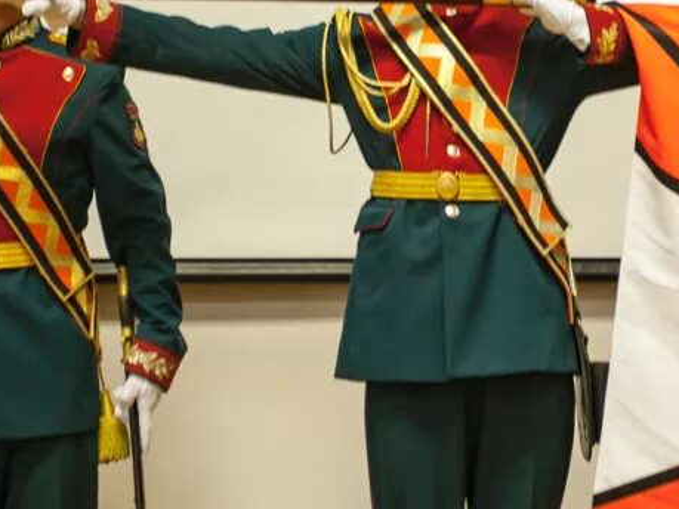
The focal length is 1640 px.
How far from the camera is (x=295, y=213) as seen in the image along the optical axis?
327 cm

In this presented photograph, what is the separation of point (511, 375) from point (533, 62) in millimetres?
473

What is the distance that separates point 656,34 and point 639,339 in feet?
1.50

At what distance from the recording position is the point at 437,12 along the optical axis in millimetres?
2454

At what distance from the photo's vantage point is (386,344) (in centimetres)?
239

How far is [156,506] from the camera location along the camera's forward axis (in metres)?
3.26

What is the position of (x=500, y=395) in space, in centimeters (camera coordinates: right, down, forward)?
(24, 21, 242)

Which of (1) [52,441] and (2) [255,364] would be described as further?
(2) [255,364]

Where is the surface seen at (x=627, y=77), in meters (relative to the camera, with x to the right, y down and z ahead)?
(0.44, -0.27, 2.50)

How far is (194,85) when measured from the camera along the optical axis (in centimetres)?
331

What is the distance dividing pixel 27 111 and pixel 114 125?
14cm

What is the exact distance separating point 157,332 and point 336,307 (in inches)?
26.3

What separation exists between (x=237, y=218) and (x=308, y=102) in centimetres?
28

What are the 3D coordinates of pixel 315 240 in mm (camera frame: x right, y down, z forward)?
(-45, -28, 3261)

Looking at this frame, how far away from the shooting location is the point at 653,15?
244 centimetres

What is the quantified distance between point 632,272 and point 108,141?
2.82ft

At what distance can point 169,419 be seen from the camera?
10.7ft

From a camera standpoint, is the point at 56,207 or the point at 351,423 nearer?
the point at 56,207

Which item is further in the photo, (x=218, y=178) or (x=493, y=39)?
(x=218, y=178)

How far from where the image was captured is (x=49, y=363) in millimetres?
2576

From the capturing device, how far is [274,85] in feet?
8.15
